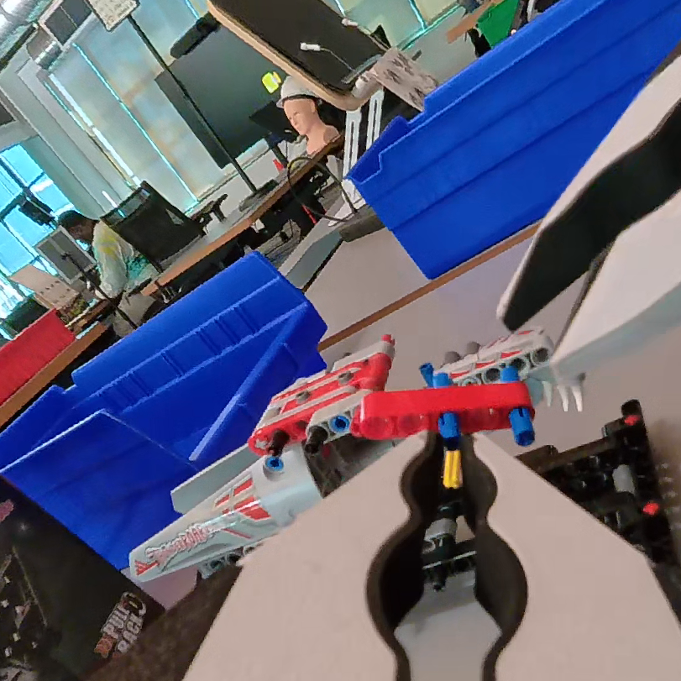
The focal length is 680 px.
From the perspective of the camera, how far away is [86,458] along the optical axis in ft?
1.369

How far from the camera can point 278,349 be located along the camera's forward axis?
503 millimetres

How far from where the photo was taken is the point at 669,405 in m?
0.250

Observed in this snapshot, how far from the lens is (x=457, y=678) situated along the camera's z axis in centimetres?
19.8

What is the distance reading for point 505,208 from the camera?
550mm

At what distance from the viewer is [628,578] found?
8.4 cm

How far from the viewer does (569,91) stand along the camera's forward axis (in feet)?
1.628

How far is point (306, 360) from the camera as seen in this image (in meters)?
0.536
